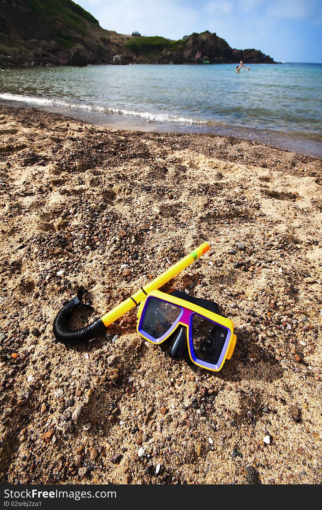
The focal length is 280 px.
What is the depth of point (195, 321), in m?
0.461
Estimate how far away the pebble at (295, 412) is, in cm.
41.7
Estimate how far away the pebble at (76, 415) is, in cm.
41.6
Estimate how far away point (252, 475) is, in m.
0.370
